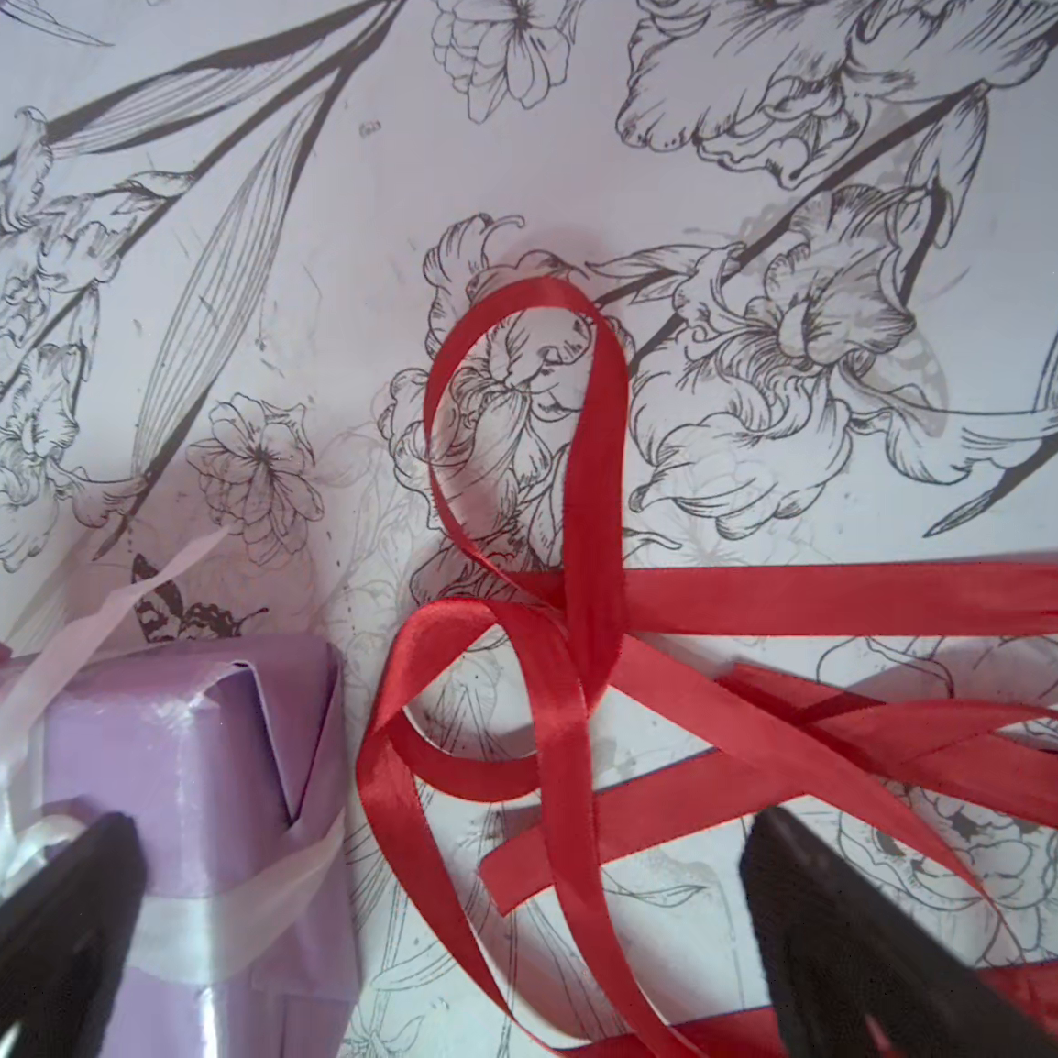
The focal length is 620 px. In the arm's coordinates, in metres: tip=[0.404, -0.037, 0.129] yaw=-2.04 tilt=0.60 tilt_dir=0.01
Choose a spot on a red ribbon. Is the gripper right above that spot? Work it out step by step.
Red ribbon: pixel (583, 626)
Where the gripper would land: (536, 697)
Gap right in the picture ≈ 0.013 m
Gap up in the picture ≈ 0.018 m
Picture right, in the arm's axes = (cos(yaw), sin(yaw)) = (cos(-2.04), sin(-2.04)) = (-0.452, -0.892)
Picture up, in the arm's axes = (-sin(yaw), cos(yaw)) = (0.892, -0.452)
Move = gap right × picture right + gap up × picture up = 0.013 × (-0.452, -0.892) + 0.018 × (0.892, -0.452) = (0.010, -0.020) m
Target = tip + move = (0.404, -0.037) + (0.010, -0.020) = (0.414, -0.057) m
Distance to move = √(0.010² + (-0.020)²) = 0.022 m
Lined up (within 0.02 m)? 0.022 ≥ 0.02, so no
